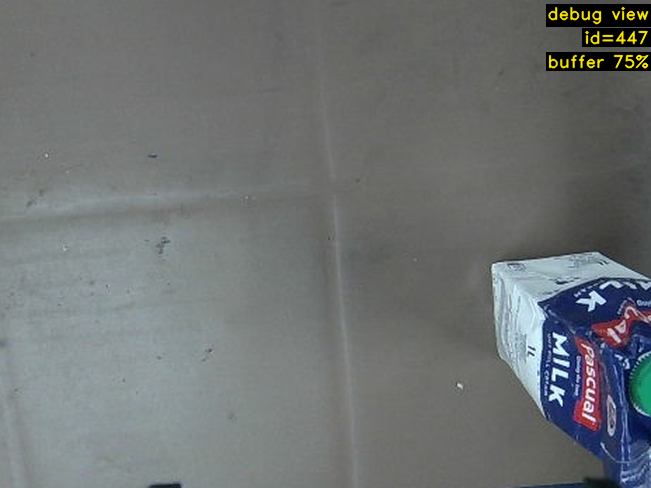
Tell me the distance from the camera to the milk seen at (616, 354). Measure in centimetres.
27.5
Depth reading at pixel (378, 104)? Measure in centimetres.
43.9
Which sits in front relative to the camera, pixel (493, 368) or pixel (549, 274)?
pixel (549, 274)
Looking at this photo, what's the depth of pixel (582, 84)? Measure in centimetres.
43.6
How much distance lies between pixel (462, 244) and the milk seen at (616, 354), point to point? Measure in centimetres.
18.6
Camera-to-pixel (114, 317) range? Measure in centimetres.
46.3
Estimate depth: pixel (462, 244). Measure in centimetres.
45.2
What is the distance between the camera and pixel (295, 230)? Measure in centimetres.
45.3
